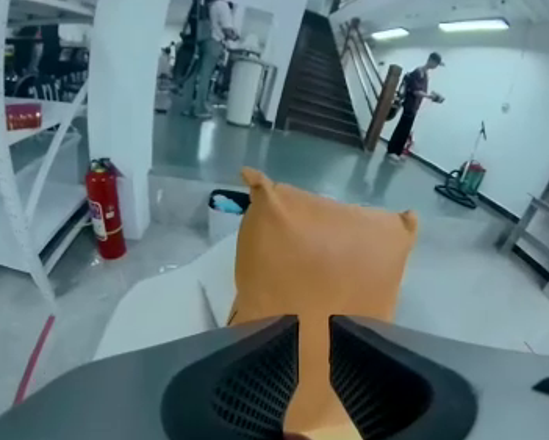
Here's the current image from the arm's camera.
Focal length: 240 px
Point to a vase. No vase visible
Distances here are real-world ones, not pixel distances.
Next, the distance between the spot at (357, 39) and the spot at (166, 124). Round it. Spell it out. Three hundred ninety-three centimetres
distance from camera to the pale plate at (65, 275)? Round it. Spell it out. No pale plate in this image
What's the 3D distance the spot at (393, 171) to the cushion at (324, 265)? Round it. Spell it out. Two hundred fifty centimetres
